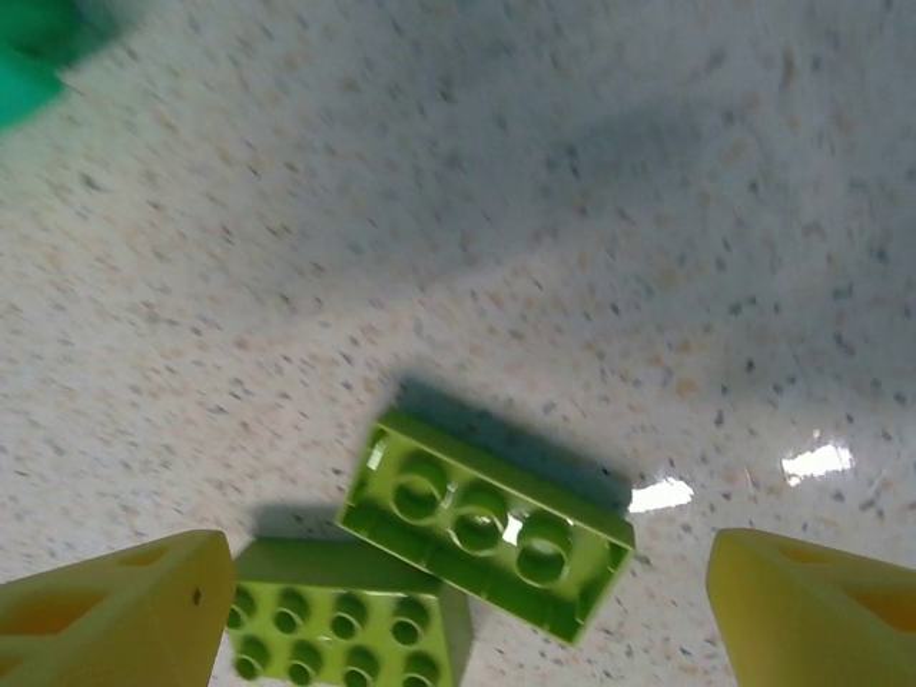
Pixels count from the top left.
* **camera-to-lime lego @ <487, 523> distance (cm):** 13
